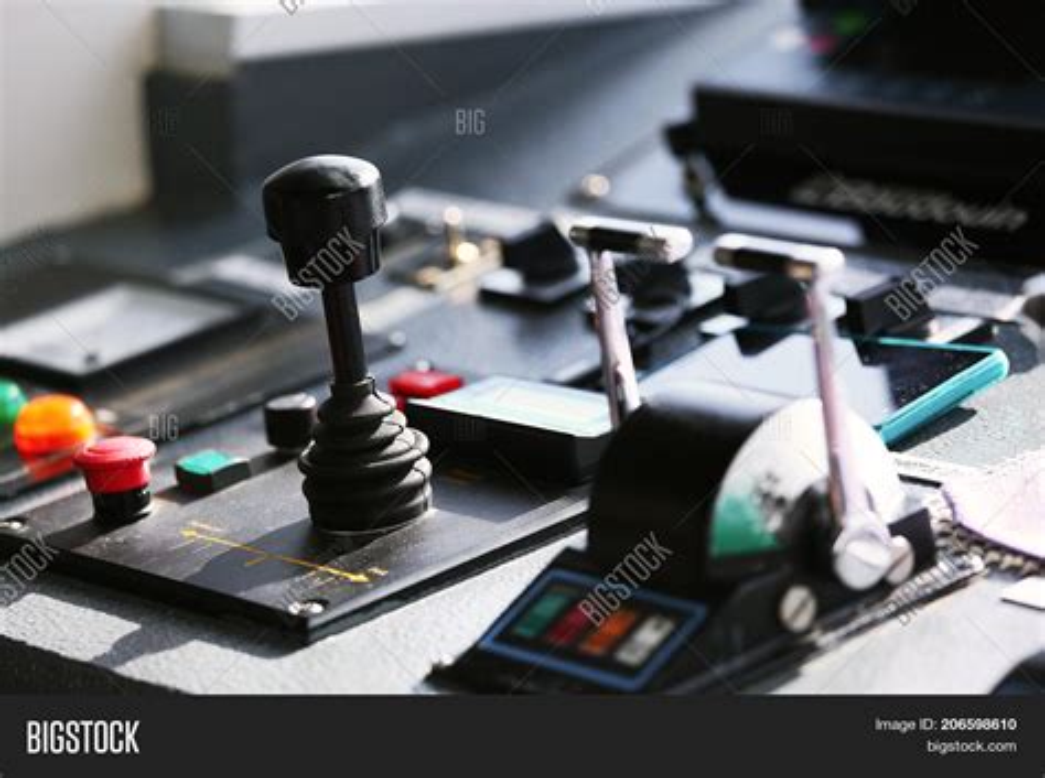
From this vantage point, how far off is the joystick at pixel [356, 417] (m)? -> 1.37
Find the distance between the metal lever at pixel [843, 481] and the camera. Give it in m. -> 1.25
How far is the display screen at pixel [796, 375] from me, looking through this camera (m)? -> 1.50
